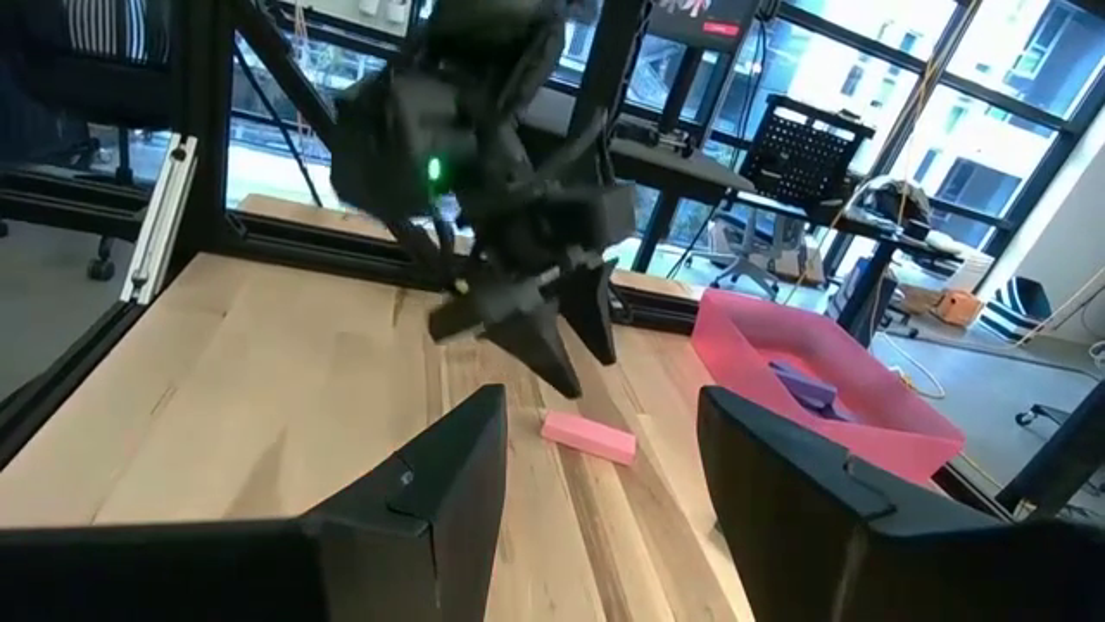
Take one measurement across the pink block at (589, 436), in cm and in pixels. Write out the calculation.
Actual size ~ 7.4 cm
Edge pixels: (544, 421), (634, 451)
Apparent size = sqrt((634 - 544)**2 + (451 - 421)**2) = 95 px
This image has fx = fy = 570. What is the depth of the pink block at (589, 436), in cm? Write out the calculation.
Distance from the camera = focal length * actual size / apparent size = 570 * 7.4 / 95 = 44.4 cm
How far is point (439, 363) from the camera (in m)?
0.486
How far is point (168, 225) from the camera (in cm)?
46.0
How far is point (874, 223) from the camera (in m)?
2.687
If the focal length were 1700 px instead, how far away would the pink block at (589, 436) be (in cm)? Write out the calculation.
Distance from the camera = focal length * actual size / apparent size = 1700 * 7.4 / 95 = 132.4 cm
